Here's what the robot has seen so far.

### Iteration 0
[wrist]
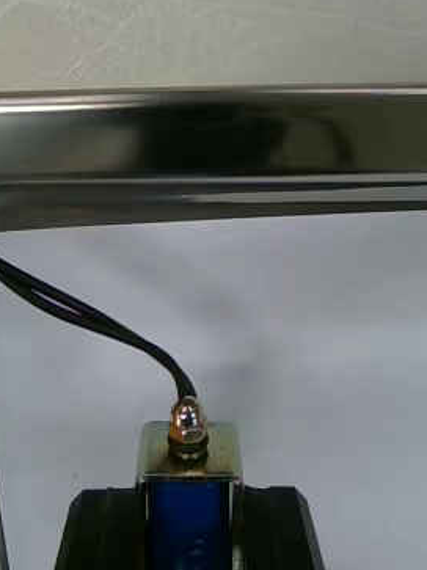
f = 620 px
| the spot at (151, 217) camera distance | 0.113 meters |
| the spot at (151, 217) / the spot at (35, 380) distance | 0.041 meters |

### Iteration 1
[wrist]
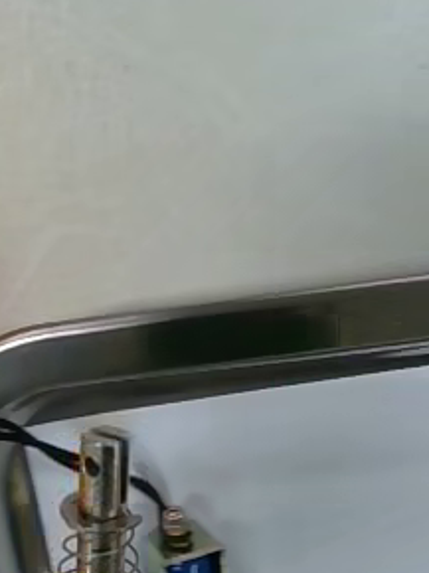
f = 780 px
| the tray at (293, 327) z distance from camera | 0.138 meters |
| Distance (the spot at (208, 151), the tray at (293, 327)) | 0.044 meters |

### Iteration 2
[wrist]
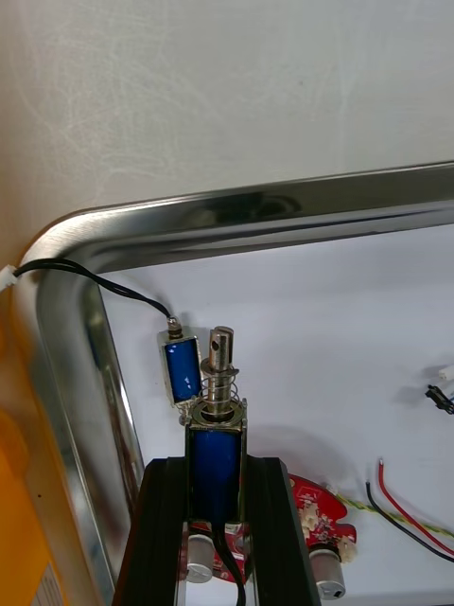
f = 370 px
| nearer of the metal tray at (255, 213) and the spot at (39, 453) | the metal tray at (255, 213) |

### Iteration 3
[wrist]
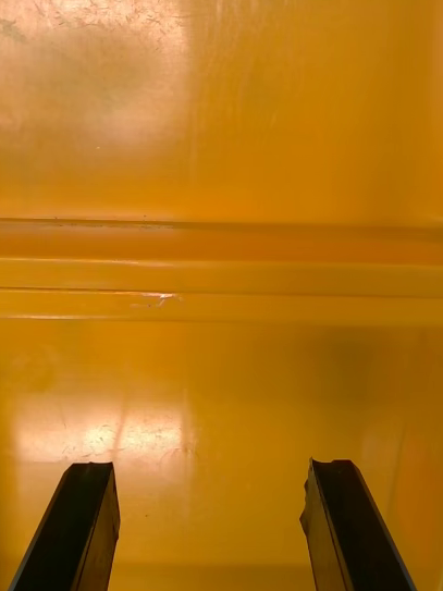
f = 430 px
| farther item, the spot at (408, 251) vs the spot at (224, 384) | the spot at (224, 384) |
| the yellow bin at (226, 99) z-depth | 0.225 meters |
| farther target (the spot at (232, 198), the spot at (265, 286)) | the spot at (232, 198) |
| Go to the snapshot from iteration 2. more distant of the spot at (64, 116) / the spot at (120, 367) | the spot at (120, 367) |
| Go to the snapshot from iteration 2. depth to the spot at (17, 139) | 0.147 meters |
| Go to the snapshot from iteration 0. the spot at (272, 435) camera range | 0.134 meters |
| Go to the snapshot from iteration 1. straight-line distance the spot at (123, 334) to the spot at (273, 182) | 0.049 meters |
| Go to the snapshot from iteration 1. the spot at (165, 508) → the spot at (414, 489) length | 0.056 meters |
